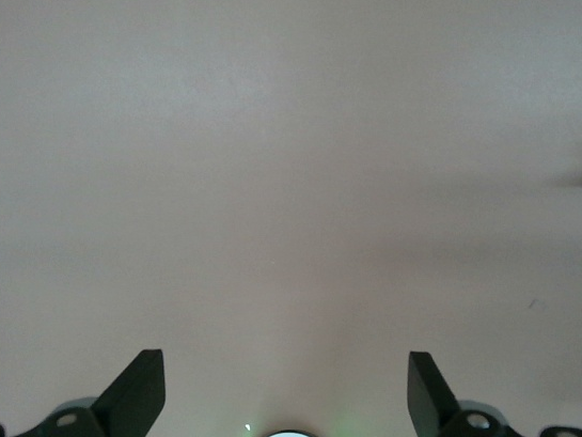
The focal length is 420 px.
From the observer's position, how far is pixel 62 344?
72.6cm

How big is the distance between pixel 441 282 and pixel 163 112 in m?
0.50

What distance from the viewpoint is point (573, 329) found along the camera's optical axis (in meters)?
0.64

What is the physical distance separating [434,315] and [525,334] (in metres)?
0.15

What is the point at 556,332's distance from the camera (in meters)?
0.64

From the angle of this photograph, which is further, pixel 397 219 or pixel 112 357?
pixel 112 357

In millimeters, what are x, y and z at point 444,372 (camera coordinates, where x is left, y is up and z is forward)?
(-256, -256, 672)

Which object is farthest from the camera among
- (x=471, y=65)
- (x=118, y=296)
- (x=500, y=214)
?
(x=118, y=296)

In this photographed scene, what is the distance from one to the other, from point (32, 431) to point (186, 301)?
58.9cm

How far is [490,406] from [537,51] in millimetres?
564

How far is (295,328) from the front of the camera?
2.229 ft

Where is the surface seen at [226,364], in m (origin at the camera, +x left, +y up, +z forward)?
(0.108, -0.248, 0.706)

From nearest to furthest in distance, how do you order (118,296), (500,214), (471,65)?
(471,65) → (500,214) → (118,296)

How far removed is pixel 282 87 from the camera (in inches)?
23.52

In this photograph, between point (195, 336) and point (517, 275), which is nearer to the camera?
point (517, 275)

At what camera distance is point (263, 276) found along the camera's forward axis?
664 mm

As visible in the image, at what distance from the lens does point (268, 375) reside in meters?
0.70

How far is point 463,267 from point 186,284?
44.3 cm

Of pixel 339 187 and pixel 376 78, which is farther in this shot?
pixel 339 187

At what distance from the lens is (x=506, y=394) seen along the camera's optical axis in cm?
67.1

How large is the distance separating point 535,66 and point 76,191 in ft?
2.32

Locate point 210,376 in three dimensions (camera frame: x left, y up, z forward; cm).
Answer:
(13.7, -27.1, 71.4)

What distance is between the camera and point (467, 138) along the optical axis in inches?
23.15
